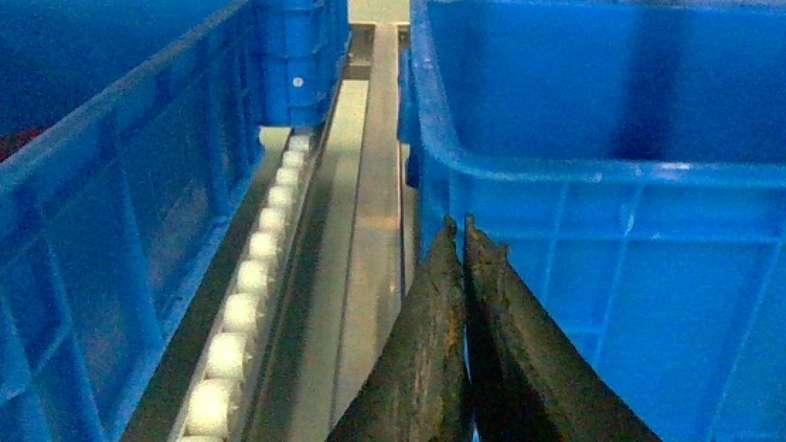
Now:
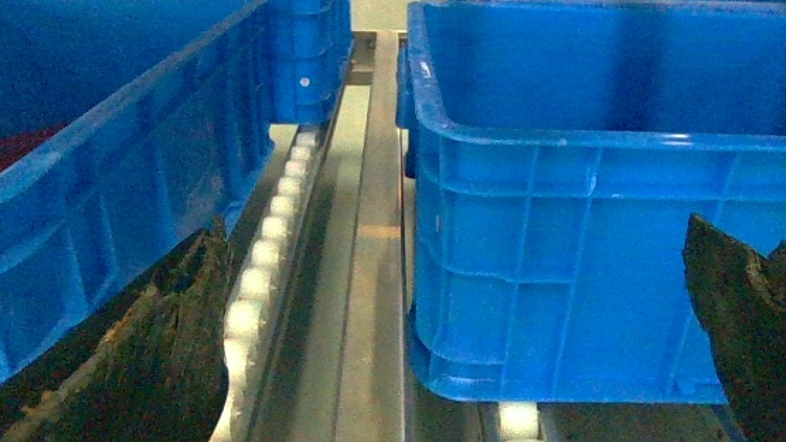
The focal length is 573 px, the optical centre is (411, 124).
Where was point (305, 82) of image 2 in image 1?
[298, 83]
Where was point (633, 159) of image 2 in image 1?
[675, 198]
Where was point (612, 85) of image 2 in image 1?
[627, 87]
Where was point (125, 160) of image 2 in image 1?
[82, 191]
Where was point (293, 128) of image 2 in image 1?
[286, 131]
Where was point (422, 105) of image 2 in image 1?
[428, 126]
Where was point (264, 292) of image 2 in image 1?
[250, 321]
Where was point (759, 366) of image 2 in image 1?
on the gripper
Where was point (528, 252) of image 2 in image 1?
[548, 302]
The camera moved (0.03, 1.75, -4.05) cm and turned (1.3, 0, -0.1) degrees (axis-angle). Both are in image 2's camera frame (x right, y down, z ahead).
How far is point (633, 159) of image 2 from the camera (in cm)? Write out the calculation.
Match in image 1: (675, 198)
Lens distortion: small
Corrected for the turn = (675, 198) rotated by (-1.3, 0, 0.1) degrees = (676, 212)
Parallax in y = 212 - 159 = 53 px
Pixels from centre = 212 - 124 = 88 px
Depth = (focal length × move down - pixels from centre × move ahead) / parallax = (573 × 1.75 - 88 × (-4.05)) / 53 = (1002.75 - (-356.4)) / 53 = 1359.15 / 53 = 25.6 cm
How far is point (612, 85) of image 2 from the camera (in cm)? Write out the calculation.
Match in image 1: (627, 87)
Lens distortion: small
Corrected for the turn = (627, 87) rotated by (-1.3, 0, 0.1) degrees = (627, 100)
Parallax in x = 627 - 612 = 15 px
Pixels from centre = 627 - 411 = 216 px
Depth = (focal length × move right - pixels from centre × move ahead) / parallax = (573 × 0.03 - 216 × (-4.05)) / 15 = (17.19 - (-874.8)) / 15 = 891.99 / 15 = 59.5 cm
